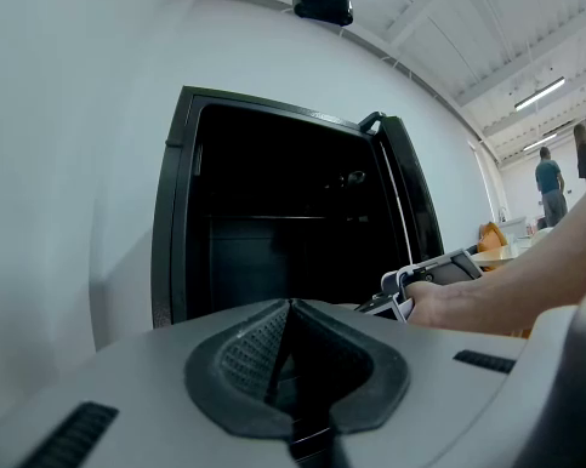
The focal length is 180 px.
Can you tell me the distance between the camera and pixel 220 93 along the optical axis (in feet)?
0.75

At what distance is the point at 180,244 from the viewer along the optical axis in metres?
0.17

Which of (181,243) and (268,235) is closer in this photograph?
(181,243)

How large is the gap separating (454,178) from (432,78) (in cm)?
146.6

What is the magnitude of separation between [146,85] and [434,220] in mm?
970

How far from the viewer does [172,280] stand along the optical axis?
0.547 ft

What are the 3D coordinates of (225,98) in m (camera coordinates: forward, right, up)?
(0.232, -0.108, 0.213)

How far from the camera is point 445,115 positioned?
53.10 inches

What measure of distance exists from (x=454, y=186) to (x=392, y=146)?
1.40m

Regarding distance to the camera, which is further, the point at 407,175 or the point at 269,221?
the point at 269,221

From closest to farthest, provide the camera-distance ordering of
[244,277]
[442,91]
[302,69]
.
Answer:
[244,277], [302,69], [442,91]

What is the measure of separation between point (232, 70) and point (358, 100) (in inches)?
27.20

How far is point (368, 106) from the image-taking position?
860 mm

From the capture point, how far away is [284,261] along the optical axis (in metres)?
0.57

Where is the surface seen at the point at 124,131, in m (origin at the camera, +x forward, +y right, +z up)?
(0.414, -0.566, 0.326)

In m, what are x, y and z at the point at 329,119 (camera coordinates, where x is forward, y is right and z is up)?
(0.306, 0.072, 0.218)

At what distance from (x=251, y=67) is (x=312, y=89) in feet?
1.01

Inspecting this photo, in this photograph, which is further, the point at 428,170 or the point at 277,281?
the point at 428,170

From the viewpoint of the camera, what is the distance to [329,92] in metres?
0.76

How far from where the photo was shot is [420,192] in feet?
0.93

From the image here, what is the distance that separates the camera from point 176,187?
181 millimetres

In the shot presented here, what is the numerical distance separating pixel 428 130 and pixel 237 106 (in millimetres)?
1584

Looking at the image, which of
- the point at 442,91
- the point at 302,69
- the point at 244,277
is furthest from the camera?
the point at 442,91
